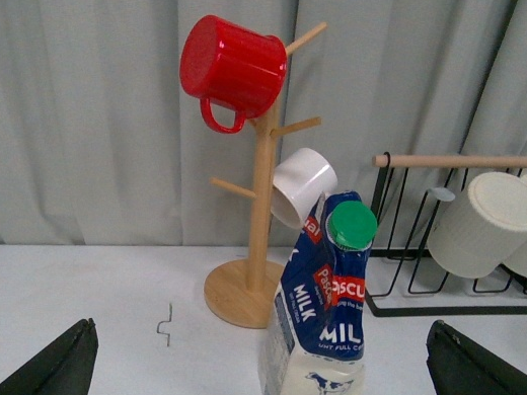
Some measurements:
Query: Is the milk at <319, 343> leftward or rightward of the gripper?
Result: right
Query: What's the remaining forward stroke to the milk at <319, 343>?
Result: 0.124 m
